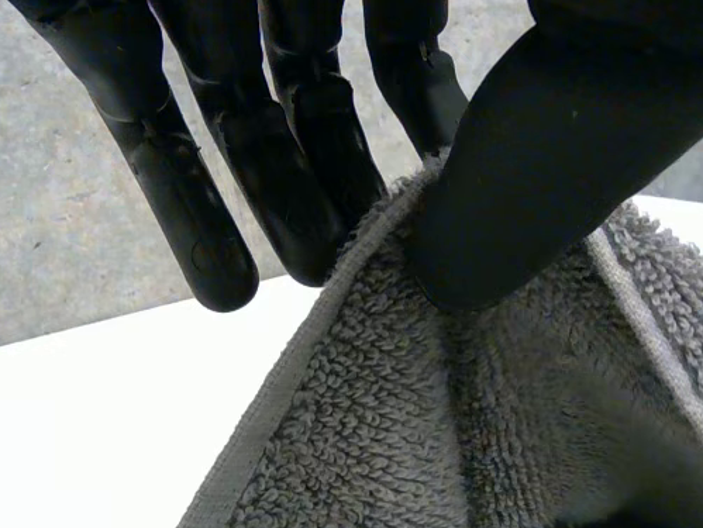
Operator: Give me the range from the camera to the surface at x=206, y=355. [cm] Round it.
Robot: Roughly 52 cm
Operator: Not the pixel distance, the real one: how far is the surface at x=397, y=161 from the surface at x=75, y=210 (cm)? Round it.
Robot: Roughly 40 cm
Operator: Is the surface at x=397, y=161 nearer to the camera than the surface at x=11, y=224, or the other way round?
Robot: The surface at x=11, y=224
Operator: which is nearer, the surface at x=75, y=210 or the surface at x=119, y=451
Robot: The surface at x=119, y=451
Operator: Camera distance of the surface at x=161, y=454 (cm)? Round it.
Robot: Roughly 36 cm
